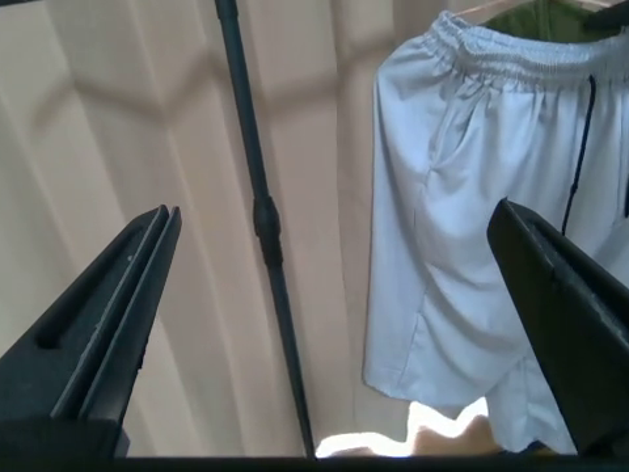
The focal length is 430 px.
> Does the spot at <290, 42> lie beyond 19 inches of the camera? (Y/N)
Y
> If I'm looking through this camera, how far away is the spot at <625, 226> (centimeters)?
56.2 centimeters
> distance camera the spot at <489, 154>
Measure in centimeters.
59.8 centimeters
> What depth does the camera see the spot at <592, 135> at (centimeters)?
52.1 centimeters
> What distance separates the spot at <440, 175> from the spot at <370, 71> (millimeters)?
183 millimeters
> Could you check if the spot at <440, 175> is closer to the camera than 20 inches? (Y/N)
N
